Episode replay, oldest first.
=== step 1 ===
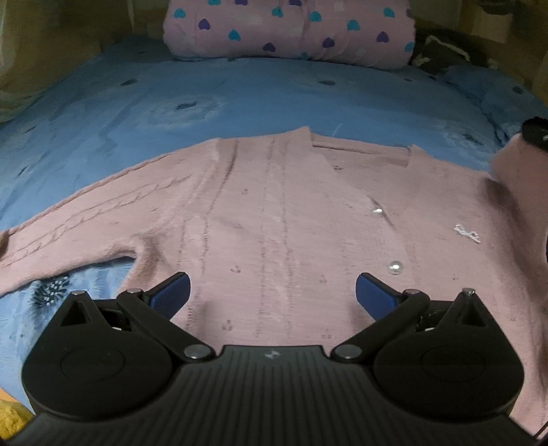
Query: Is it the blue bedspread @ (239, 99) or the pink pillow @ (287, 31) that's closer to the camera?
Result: the blue bedspread
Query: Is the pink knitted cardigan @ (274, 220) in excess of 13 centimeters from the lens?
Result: yep
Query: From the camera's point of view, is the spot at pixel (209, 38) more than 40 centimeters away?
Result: yep
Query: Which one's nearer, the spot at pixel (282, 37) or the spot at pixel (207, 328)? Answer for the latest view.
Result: the spot at pixel (207, 328)
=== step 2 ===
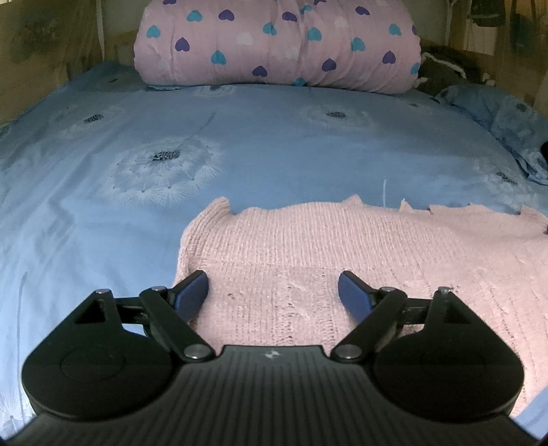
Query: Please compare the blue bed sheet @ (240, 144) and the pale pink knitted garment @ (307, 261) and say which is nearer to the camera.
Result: the pale pink knitted garment
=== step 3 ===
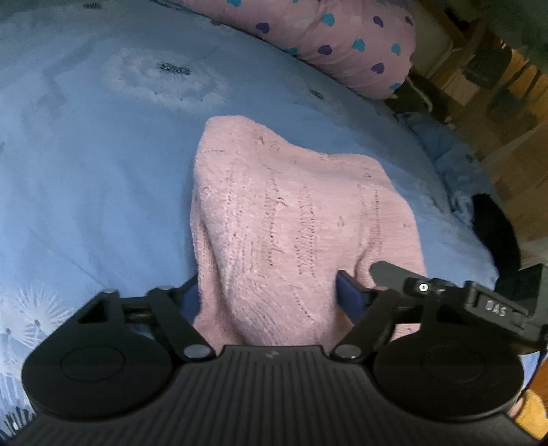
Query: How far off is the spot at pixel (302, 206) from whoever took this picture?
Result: approx. 15.5 centimeters
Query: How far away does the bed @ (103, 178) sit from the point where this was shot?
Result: approx. 15.3 centimeters
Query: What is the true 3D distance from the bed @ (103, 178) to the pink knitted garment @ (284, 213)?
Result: approx. 13.1 centimeters
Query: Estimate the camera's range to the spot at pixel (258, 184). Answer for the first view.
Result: approx. 27.7 centimeters
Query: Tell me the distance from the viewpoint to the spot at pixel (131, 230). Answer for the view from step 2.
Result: approx. 21.9 centimeters
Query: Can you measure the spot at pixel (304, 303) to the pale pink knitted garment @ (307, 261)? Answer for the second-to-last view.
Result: approx. 3.5 centimeters
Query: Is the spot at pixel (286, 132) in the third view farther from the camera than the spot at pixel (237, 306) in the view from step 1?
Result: yep
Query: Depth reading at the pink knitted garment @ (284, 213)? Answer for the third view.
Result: approx. 14.8 centimeters
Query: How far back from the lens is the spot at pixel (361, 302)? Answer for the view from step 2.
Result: approx. 11.0 centimeters
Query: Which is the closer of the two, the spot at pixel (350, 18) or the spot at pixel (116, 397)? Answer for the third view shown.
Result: the spot at pixel (116, 397)
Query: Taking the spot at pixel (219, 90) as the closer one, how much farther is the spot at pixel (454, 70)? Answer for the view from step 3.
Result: approx. 72.7 centimeters
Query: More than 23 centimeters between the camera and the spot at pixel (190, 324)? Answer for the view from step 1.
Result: nope
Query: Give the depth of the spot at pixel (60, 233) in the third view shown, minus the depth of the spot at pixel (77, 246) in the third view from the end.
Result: -8.5 centimeters
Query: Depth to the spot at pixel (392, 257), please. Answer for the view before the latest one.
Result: approx. 17.7 centimeters
